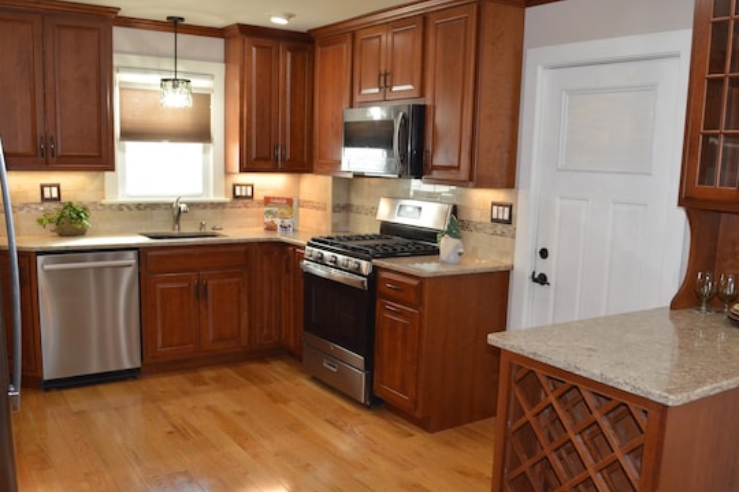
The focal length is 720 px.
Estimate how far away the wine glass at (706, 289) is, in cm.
297.9
